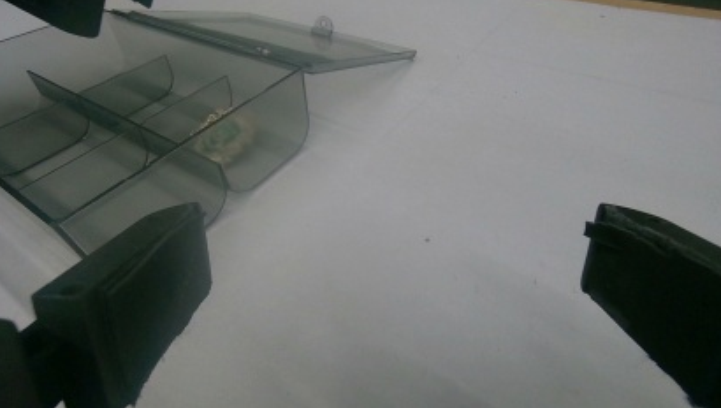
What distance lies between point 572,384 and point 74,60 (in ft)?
1.096

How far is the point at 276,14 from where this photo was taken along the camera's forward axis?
363 mm

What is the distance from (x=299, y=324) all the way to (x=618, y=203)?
0.155 m

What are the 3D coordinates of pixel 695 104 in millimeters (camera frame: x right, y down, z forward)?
(209, -62, 235)

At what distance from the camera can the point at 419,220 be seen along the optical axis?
173 millimetres

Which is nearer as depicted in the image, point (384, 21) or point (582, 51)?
point (582, 51)

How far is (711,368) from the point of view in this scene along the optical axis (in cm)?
6.0

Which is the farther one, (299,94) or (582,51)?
(582,51)

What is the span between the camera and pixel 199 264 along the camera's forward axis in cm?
8.1

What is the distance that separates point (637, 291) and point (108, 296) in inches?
3.58

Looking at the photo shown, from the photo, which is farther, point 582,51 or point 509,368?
point 582,51

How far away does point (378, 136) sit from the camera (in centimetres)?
21.9

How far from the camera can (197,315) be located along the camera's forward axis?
0.468ft

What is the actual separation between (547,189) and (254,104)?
0.471 feet

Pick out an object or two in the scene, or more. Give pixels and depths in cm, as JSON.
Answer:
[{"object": "box", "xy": [257, 108], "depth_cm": 17.0}, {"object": "lid", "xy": [282, 39], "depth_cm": 31.9}]

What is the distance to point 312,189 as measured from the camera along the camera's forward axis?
189 millimetres

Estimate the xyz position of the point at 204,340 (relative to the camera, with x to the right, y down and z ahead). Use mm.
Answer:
(-55, 49, 136)

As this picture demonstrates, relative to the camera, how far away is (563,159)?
0.659 ft
